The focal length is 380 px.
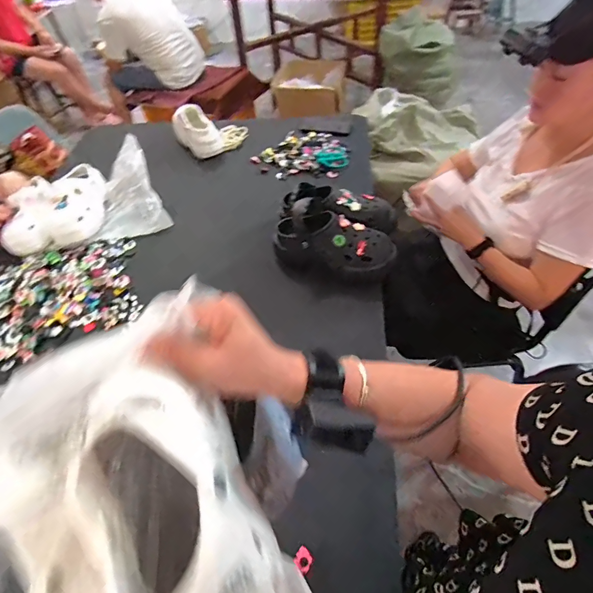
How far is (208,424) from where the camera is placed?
29.4cm

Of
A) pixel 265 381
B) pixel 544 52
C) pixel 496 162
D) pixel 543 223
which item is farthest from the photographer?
pixel 496 162

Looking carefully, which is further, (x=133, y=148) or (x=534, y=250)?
(x=133, y=148)

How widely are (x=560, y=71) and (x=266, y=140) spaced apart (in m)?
0.84

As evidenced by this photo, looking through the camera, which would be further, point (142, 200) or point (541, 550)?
point (142, 200)

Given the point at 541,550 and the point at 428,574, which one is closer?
the point at 541,550

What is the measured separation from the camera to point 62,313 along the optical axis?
0.83 meters

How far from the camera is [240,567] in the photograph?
0.26m

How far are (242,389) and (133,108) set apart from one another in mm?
2625

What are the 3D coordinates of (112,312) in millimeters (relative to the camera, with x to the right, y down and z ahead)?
(-399, 34, 826)

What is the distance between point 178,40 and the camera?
1991 millimetres

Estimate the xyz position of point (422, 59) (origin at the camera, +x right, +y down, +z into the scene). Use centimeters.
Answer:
(67.6, -127.5, 205.6)

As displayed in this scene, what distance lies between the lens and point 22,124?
148.2 cm

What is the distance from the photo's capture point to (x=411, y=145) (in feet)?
4.94

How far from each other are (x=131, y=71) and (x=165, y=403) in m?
2.71

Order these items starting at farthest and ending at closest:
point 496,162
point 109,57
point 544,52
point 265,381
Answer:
point 109,57 → point 496,162 → point 544,52 → point 265,381

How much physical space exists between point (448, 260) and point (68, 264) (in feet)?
3.20

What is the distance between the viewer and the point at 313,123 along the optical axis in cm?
129.2

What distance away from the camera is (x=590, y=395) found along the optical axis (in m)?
0.24

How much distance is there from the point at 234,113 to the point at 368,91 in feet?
3.05

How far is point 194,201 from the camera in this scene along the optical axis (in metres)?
1.30

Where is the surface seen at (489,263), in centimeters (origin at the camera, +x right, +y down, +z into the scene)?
(47.1, -8.0, 93.3)

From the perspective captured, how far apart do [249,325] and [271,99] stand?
2385 mm
